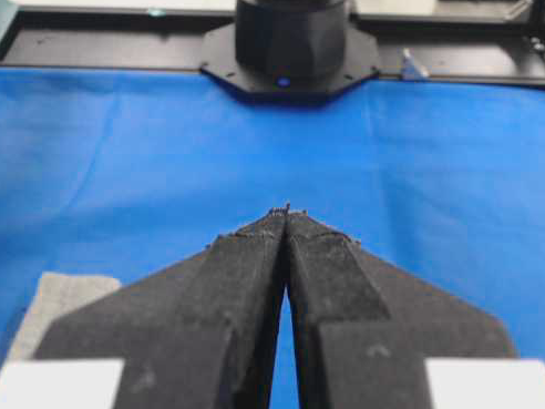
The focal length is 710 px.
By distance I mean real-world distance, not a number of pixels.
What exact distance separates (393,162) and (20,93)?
1.370ft

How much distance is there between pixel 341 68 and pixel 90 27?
0.356 m

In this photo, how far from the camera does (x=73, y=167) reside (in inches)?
26.06

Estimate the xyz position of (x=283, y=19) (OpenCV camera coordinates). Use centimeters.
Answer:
(1.1, -19.6, 74.7)

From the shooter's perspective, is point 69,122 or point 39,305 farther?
point 69,122

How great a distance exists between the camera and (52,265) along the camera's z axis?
12.2cm

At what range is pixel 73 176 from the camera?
0.649 meters

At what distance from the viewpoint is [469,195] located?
63.5cm

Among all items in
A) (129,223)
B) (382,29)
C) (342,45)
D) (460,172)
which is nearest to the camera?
(129,223)

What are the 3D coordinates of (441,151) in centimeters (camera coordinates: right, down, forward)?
(16.7, -5.2, 69.4)

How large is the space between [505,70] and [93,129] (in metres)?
0.488

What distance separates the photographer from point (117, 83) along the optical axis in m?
0.802

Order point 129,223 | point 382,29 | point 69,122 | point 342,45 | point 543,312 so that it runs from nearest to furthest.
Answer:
point 543,312 → point 129,223 → point 69,122 → point 342,45 → point 382,29

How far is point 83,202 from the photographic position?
2.028ft

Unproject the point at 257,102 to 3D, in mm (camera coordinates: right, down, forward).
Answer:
(-16, -111, 768)

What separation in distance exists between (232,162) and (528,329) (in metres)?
0.575

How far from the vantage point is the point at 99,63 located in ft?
2.759

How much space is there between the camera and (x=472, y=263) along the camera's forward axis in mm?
132

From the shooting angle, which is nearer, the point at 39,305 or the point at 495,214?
the point at 39,305

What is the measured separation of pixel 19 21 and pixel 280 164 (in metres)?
0.484

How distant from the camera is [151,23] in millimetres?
938

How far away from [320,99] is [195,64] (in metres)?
0.172

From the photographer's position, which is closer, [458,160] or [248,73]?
[458,160]
